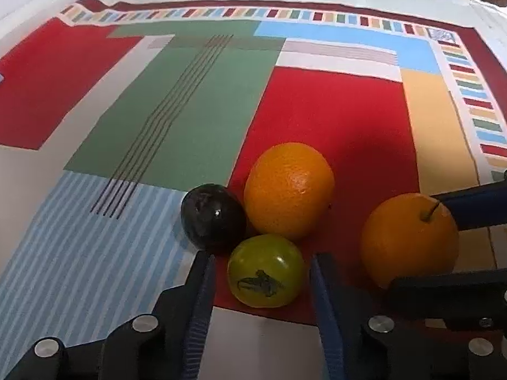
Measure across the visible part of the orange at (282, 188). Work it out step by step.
True span: about 3.4 cm
Endpoints: (247, 179), (330, 200)
Span in the image = sqrt((330 - 247)^2 + (200 - 179)^2) = 86 px
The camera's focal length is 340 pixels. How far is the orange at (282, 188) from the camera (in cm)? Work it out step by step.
Depth = focal length * true span / span in the image = 340 * 3.4 / 86 = 13.4 cm
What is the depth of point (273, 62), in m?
0.257
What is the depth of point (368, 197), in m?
0.162
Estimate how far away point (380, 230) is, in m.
0.113
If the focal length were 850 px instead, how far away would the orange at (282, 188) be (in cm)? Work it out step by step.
Depth = focal length * true span / span in the image = 850 * 3.4 / 86 = 33.6 cm
